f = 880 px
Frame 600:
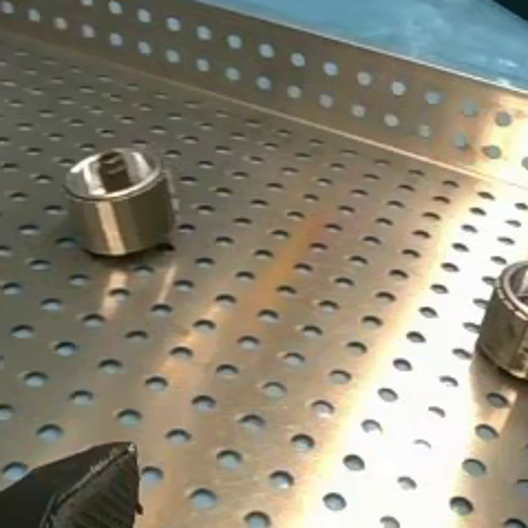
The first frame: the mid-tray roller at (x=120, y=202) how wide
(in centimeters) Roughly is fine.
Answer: 3 cm.
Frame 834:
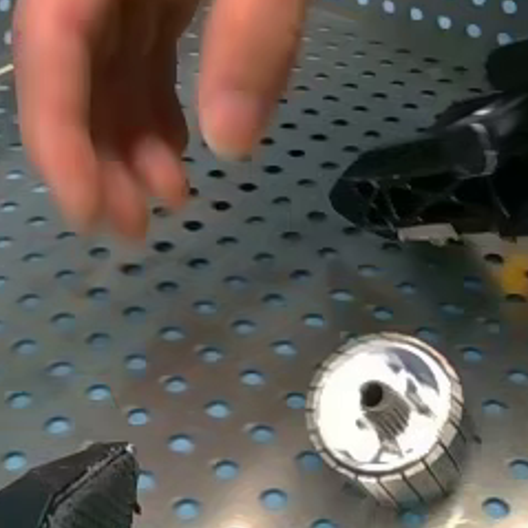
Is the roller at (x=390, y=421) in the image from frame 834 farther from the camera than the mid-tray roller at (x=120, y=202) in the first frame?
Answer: No.
